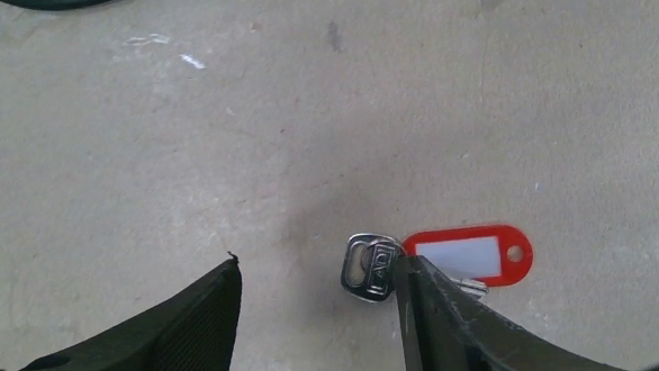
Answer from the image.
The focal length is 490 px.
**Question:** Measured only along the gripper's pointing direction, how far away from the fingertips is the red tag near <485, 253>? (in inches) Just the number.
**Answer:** 0.8

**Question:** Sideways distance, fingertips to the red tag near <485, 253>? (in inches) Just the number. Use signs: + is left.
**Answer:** -2.3

